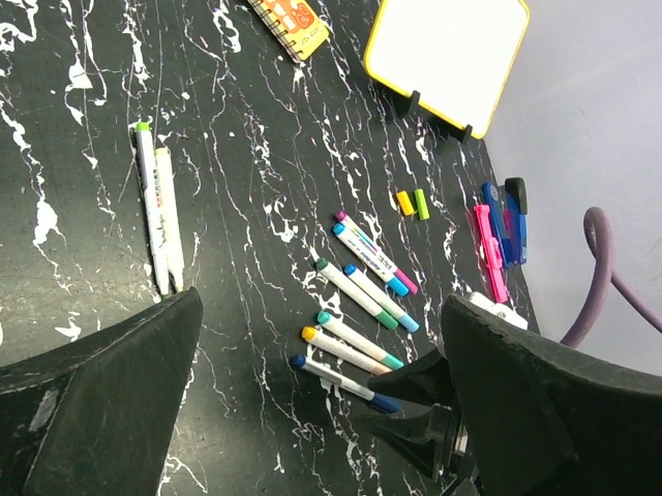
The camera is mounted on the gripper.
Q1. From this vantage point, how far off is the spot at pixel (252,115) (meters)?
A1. 0.385 meters.

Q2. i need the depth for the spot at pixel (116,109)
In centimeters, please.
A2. 29.6 centimeters.

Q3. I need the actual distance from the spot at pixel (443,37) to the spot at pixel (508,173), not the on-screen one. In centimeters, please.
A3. 32.4 centimeters.

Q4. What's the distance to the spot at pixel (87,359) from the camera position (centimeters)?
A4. 8.4 centimeters.

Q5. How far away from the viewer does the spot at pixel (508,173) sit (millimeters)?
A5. 764 millimeters.

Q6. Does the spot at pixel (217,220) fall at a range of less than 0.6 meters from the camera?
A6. Yes.

